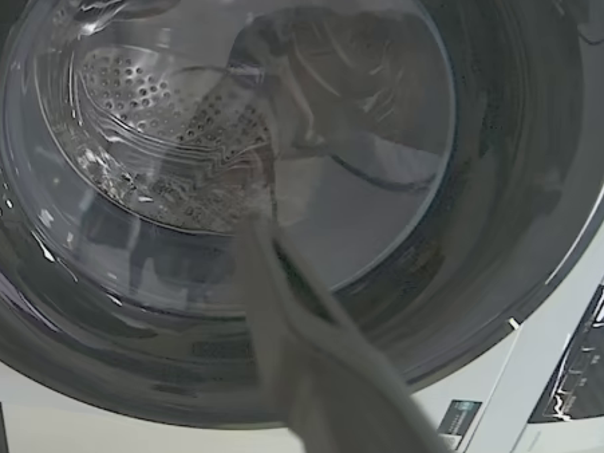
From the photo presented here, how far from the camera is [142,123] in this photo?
437 millimetres

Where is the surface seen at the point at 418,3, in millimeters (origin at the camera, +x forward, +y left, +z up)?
(375, -63, 123)

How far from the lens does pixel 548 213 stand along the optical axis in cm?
43.4

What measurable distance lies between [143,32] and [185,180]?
0.386 ft

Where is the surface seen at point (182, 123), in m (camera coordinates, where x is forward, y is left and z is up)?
(0.442, 0.081, 0.070)

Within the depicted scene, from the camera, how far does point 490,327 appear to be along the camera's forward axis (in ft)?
1.590

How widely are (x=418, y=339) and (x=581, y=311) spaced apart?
0.124 metres

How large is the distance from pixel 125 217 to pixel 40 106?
0.367 feet

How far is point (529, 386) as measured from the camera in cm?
58.1

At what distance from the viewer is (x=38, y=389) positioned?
1.723 ft

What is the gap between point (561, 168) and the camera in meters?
0.416

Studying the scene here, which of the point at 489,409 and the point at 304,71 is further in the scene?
the point at 489,409

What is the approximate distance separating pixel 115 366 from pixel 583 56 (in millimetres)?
353

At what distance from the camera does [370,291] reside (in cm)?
48.4

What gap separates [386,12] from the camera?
1.263ft

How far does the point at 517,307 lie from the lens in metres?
0.475

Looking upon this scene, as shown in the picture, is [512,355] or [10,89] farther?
[512,355]

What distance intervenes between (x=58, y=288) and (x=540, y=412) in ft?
1.303

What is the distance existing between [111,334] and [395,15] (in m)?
0.285

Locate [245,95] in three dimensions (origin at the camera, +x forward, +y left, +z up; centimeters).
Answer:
(43.4, 3.7, 8.7)
